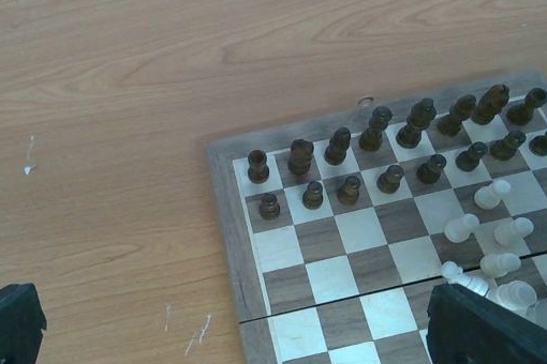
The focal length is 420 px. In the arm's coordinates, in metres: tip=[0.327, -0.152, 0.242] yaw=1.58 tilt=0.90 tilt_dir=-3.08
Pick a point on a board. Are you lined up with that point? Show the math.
Board: pixel (338, 270)
Where the gripper would land if lowered vertically: (256, 347)
Gap right in the image ≈ 0.059 m
Gap up in the image ≈ 0.049 m
Image right, in the arm's axes = (cos(yaw), sin(yaw)) = (cos(1.58), sin(1.58)) = (-0.009, 1.000)
Image up, in the arm's axes = (-sin(yaw), cos(yaw)) = (-1.000, -0.009)
Move = gap right · image right + gap up · image up = 0.059 · (-0.009, 1.000) + 0.049 · (-1.000, -0.009) = (-0.050, 0.059) m
New position = tip + move = (0.327, -0.152) + (-0.050, 0.059) = (0.277, -0.093) m
Length of the move = √((-0.050)² + 0.059²) = 0.077 m
Lined up (within 0.02 m)? 0.077 ≥ 0.02, so no
